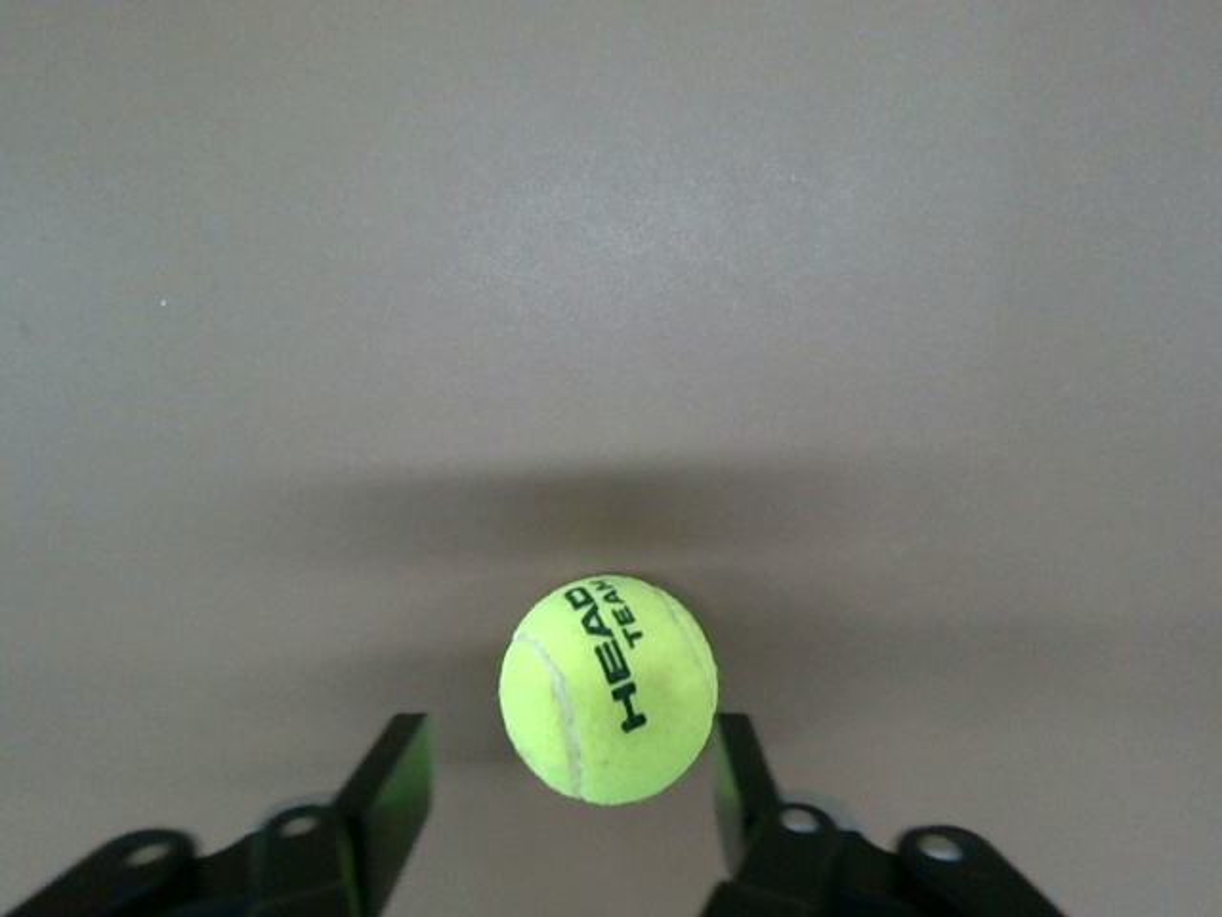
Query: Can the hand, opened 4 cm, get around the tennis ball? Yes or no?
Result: No
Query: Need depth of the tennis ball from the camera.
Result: 19.8 cm
